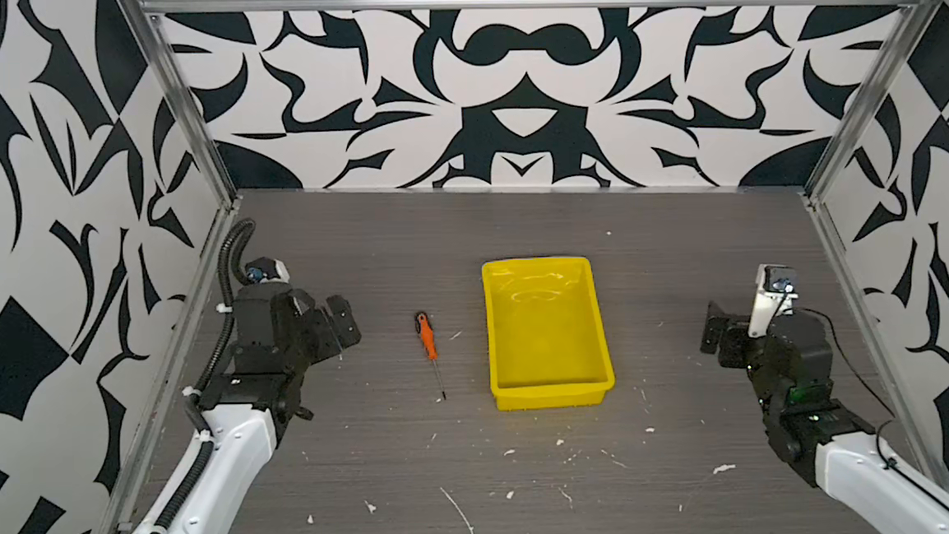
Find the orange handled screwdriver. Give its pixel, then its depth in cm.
(429, 342), 100.3 cm
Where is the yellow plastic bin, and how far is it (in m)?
(548, 338), 1.025 m
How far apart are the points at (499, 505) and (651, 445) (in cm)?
24.1
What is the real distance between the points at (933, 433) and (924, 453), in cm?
3.7
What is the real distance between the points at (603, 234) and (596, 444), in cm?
41.3
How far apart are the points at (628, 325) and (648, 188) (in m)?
0.365
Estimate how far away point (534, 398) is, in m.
0.921
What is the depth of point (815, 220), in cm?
123.3
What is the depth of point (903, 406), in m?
0.995
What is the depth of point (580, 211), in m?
1.239
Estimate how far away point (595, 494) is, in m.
0.867
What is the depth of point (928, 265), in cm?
96.2
